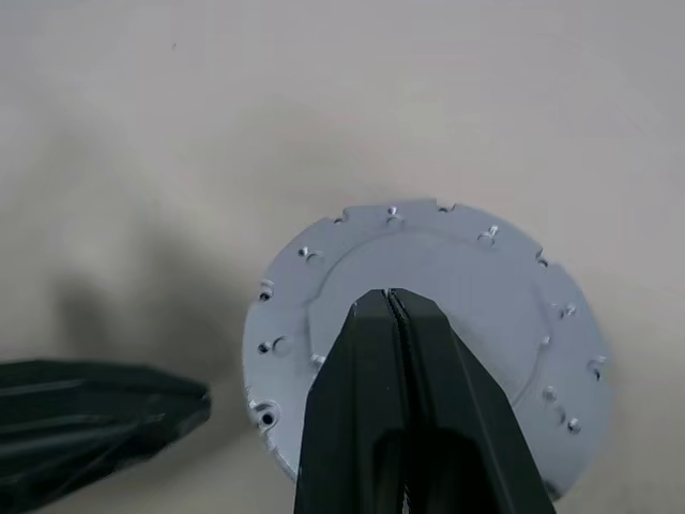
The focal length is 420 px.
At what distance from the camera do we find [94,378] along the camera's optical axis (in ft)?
0.339

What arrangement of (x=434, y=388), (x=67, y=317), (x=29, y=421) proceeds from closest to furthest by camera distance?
(x=434, y=388) < (x=29, y=421) < (x=67, y=317)

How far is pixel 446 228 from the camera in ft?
0.395

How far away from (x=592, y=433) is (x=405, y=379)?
5.6cm

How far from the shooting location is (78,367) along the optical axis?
10.5 cm

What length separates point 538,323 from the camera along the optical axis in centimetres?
10.5

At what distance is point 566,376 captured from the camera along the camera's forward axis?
0.098m

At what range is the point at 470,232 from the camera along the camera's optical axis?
4.72 inches

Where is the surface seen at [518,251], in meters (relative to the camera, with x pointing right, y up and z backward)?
(0.050, 0.002, -0.116)

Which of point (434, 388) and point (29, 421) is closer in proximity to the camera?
point (434, 388)

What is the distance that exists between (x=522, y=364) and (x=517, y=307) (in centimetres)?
1.5

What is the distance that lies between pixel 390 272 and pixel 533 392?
1.71 inches

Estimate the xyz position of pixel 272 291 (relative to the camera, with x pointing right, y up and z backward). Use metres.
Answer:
(-0.017, -0.009, -0.110)

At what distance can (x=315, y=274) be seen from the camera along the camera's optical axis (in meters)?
0.112

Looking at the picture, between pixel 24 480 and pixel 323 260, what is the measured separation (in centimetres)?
8.3

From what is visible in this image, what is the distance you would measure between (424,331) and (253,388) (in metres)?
0.046

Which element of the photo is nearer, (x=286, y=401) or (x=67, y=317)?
(x=286, y=401)

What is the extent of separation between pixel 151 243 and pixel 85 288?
1.22 inches

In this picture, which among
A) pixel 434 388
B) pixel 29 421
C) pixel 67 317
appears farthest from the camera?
pixel 67 317

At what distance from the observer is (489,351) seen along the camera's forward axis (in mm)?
98

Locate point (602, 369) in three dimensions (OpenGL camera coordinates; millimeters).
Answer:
(63, -27, -100)

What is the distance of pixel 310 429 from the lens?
0.194 ft

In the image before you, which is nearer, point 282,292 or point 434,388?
point 434,388
